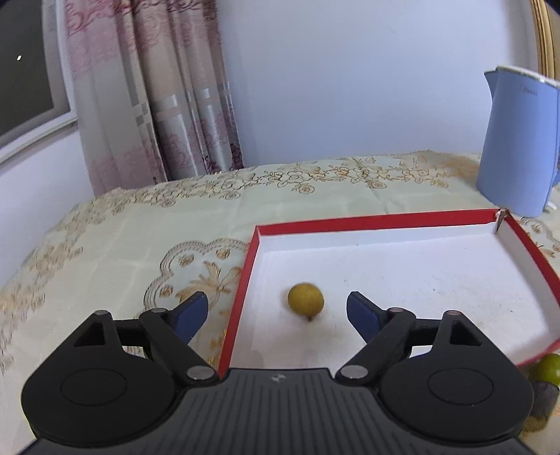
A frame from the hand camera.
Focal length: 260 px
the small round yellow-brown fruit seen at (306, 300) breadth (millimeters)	32
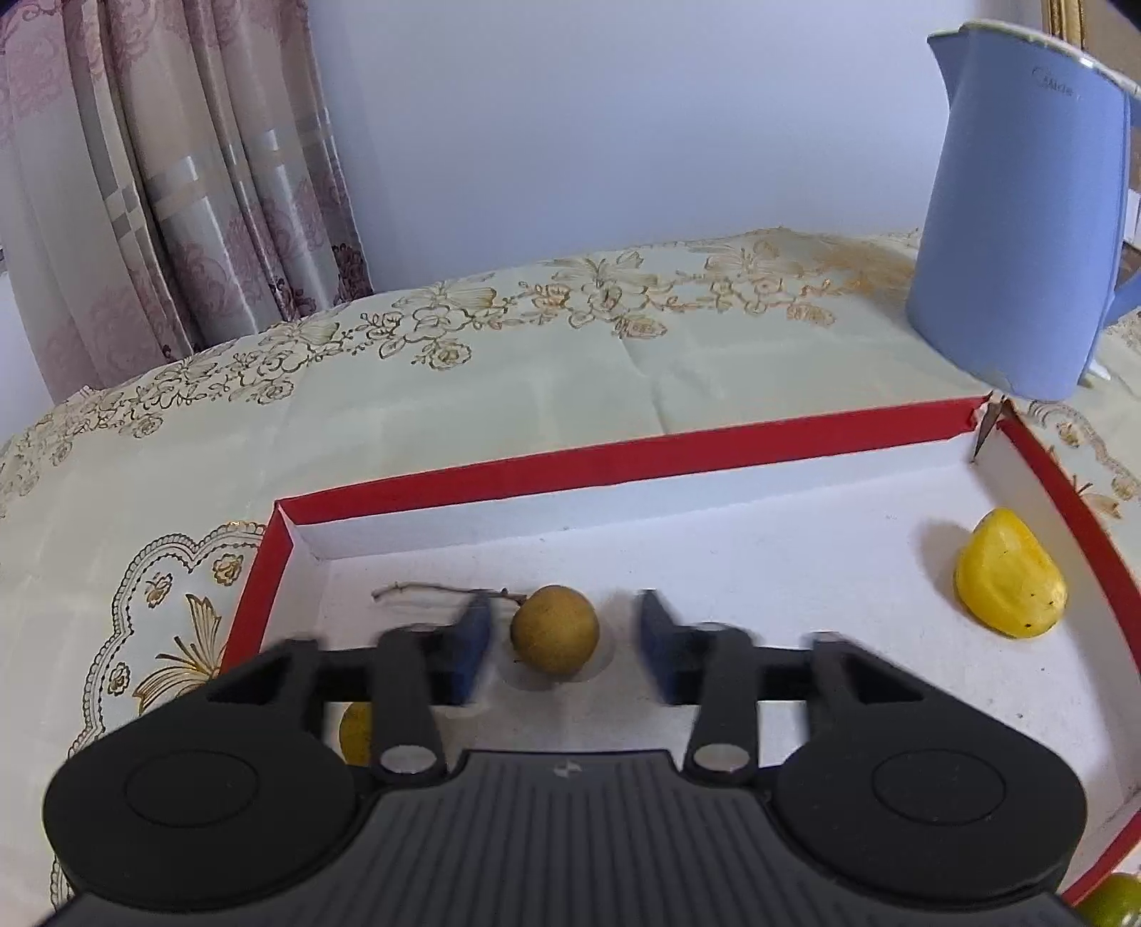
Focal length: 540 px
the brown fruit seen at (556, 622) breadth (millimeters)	26
